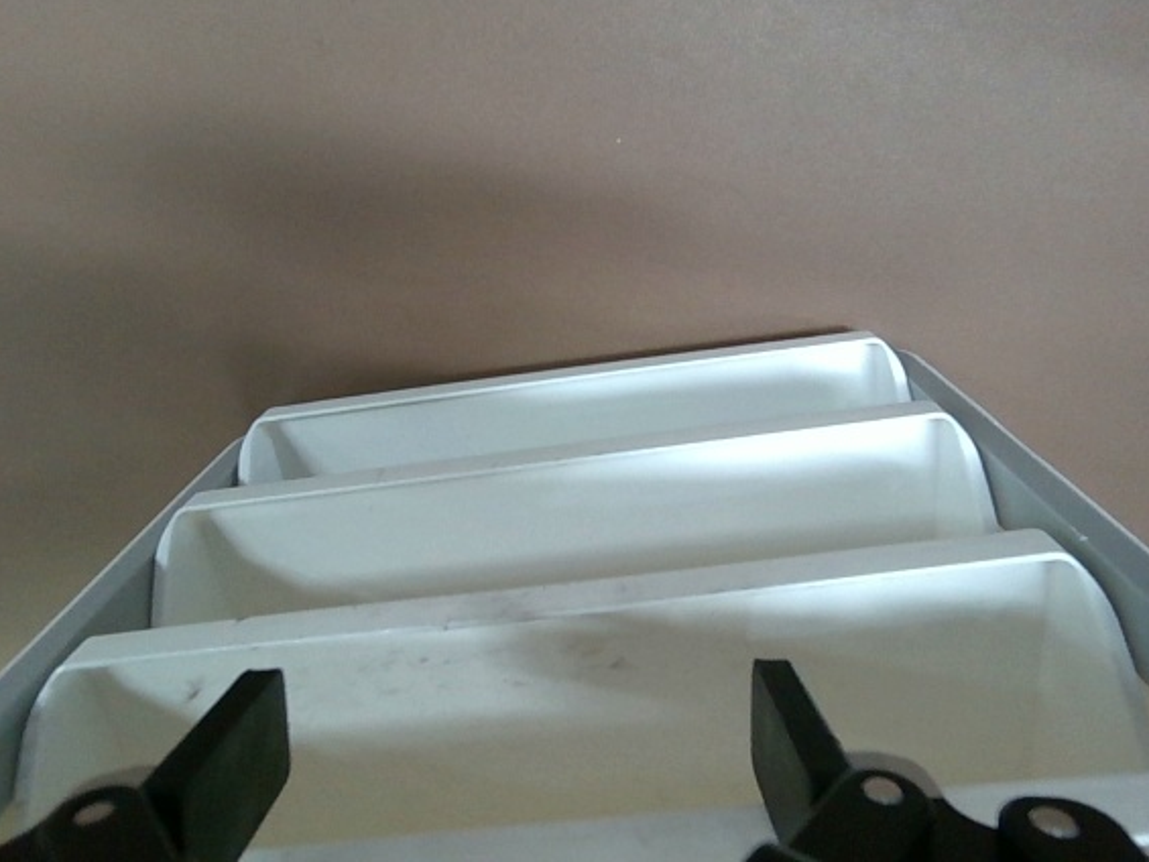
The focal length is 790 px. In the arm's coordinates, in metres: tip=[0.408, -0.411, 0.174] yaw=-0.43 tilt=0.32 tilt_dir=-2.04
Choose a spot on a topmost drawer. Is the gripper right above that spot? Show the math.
Topmost drawer: at (600, 403)
Going straight down, the gripper lands at: (531, 595)
Offset right in the picture ~ 0.019 m
Offset up in the picture ~ -0.009 m (measured in the arm's xy plane; from this camera angle, the point appears above the landing spot)
Picture right, in the arm's axes = (cos(yaw), sin(yaw)) = (cos(-0.43), sin(-0.43)) = (0.909, -0.417)
Picture up, in the arm's axes = (-sin(yaw), cos(yaw)) = (0.417, 0.909)
Move = offset right * picture right + offset up * picture up = 0.019 * (0.909, -0.417) + (-0.009) * (0.417, 0.909) = (0.014, -0.016) m
Target = tip + move = (0.408, -0.411) + (0.014, -0.016) = (0.422, -0.427) m
Distance to move = sqrt(0.014**2 + (-0.016)**2) = 0.021 m
Lined up (within 0.02 m)? 0.021 >= 0.02, so no
